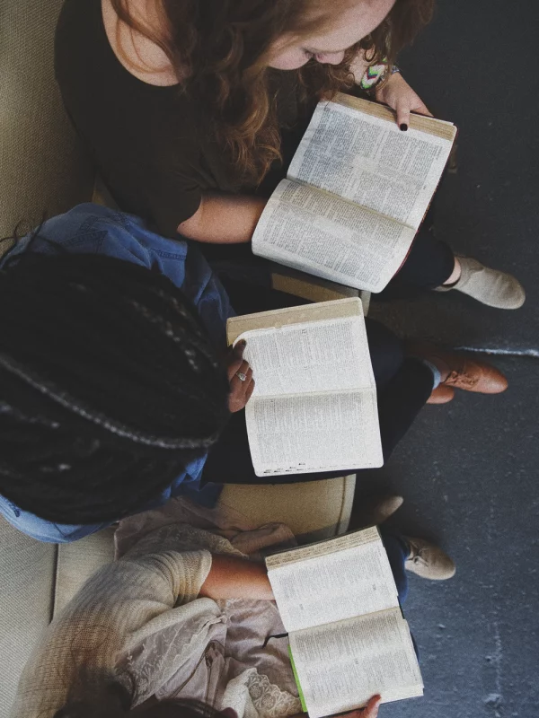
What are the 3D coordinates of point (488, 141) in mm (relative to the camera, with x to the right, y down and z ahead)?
(494, -492, 1309)

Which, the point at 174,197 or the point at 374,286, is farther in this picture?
the point at 374,286

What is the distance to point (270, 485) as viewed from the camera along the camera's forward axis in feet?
3.67

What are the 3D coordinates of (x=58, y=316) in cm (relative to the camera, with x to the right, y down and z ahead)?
(-21, -4, 56)

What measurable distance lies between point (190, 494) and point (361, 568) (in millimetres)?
337

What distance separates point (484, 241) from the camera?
1312 millimetres

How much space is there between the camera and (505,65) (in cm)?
130

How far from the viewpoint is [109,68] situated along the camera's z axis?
0.71m

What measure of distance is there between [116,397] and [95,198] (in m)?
0.61

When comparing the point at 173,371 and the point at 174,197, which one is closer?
the point at 173,371

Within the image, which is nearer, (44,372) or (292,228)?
(44,372)

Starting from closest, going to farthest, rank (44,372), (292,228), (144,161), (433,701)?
(44,372) < (144,161) < (292,228) < (433,701)

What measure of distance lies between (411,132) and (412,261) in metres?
0.23

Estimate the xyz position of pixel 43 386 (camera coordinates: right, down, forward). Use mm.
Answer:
(-210, 25, 538)

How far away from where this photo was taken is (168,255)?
844 millimetres

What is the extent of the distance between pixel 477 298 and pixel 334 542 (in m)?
0.61

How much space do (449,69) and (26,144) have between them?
967mm

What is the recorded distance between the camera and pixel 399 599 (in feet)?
3.56

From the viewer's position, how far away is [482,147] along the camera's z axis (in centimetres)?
131

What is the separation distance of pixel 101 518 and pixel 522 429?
991mm

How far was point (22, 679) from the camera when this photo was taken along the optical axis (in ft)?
2.83

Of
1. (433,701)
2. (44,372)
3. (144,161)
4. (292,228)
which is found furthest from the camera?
(433,701)

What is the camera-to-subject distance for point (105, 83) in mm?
715
